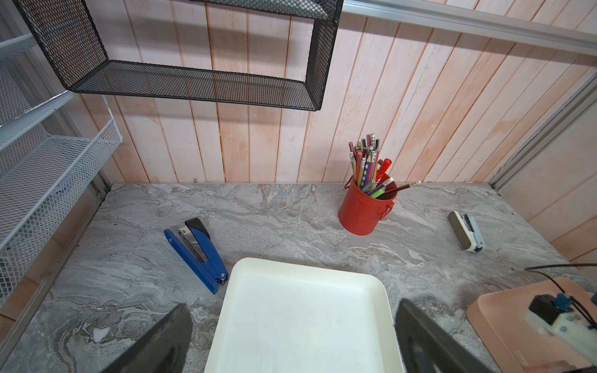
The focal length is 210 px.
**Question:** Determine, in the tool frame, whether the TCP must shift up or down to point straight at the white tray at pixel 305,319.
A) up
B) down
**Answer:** B)

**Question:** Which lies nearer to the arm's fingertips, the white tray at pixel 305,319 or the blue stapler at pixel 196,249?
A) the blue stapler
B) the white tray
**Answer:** B)

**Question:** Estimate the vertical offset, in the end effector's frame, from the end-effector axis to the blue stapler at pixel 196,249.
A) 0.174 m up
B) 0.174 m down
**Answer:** B)

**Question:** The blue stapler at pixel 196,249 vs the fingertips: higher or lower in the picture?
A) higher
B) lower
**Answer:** A)

